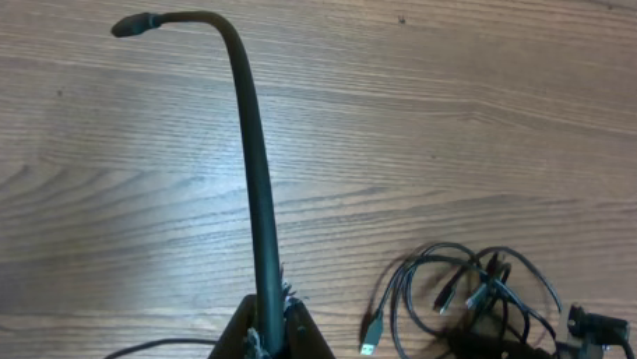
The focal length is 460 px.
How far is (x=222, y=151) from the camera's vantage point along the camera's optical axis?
0.42 m

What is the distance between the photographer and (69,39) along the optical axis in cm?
37.4

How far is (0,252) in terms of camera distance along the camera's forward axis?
1.147 feet

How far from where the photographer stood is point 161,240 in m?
0.40

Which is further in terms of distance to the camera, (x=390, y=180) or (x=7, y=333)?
(x=390, y=180)

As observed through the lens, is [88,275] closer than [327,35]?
Yes

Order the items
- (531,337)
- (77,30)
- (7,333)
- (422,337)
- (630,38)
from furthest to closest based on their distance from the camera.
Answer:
(630,38)
(531,337)
(422,337)
(77,30)
(7,333)

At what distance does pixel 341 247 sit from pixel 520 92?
29.0 cm

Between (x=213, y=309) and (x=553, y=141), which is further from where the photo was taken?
(x=553, y=141)

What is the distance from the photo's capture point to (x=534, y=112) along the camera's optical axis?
0.56 meters

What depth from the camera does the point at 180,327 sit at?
39.9 cm

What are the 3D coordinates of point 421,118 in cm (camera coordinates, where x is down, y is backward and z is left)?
(-6.7, -50.1, -11.0)

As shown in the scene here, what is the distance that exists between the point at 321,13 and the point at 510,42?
0.24m

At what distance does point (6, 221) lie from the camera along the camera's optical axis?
1.153 ft

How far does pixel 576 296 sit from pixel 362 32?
39.9 centimetres

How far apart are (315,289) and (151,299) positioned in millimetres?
153

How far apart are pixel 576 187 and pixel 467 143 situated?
16.3 cm

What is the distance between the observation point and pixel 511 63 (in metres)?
0.55

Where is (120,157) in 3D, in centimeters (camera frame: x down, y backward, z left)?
(-2.0, -38.6, 17.5)

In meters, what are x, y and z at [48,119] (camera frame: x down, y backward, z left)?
(-0.051, -0.366, 0.231)

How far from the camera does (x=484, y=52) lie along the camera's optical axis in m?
0.54

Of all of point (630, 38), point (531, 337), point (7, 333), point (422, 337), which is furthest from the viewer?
point (630, 38)

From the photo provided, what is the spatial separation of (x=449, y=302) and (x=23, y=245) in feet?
1.36
